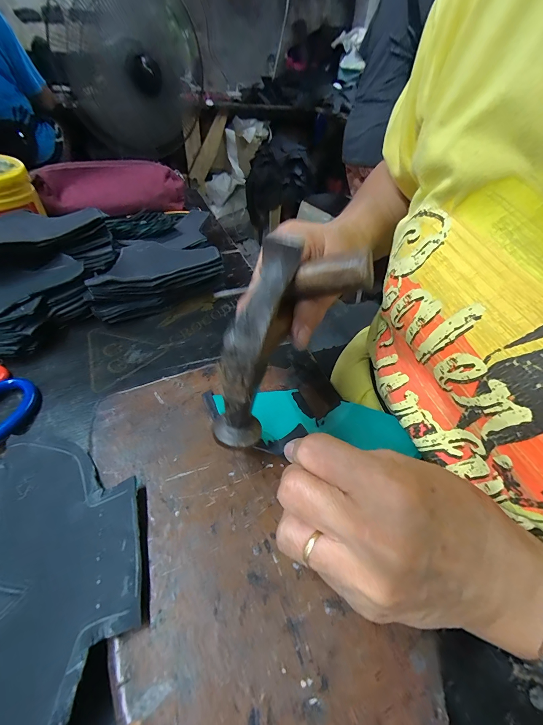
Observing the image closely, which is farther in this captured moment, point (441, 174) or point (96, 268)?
point (96, 268)

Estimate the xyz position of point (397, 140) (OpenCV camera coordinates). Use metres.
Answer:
(0.107, -0.188, 0.256)

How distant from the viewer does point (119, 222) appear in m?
0.433

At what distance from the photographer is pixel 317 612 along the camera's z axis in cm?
15.1

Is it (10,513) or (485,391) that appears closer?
(485,391)

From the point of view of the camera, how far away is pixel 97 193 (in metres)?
0.488

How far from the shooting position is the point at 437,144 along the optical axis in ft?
0.608

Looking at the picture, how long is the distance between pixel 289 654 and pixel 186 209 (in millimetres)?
622

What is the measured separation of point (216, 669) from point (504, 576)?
0.135 meters

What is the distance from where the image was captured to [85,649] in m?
0.132

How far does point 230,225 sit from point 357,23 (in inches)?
45.42

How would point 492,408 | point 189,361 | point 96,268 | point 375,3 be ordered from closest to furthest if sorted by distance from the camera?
point 492,408, point 189,361, point 96,268, point 375,3

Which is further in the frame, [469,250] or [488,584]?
[469,250]

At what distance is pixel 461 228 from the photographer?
179 mm

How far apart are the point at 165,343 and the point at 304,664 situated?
0.885 ft

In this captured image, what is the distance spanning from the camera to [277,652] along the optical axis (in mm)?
140

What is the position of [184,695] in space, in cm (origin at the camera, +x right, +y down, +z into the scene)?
(-3.7, 14.3, 12.9)

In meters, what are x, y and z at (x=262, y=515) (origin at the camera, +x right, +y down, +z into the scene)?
(-0.005, 0.093, 0.182)

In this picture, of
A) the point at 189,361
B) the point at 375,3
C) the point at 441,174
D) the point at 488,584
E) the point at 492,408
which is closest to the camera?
the point at 488,584

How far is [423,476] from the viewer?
13.7 centimetres

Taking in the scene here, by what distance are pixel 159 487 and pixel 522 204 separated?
0.260 meters

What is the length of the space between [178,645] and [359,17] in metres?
2.338

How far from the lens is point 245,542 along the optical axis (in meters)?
0.172
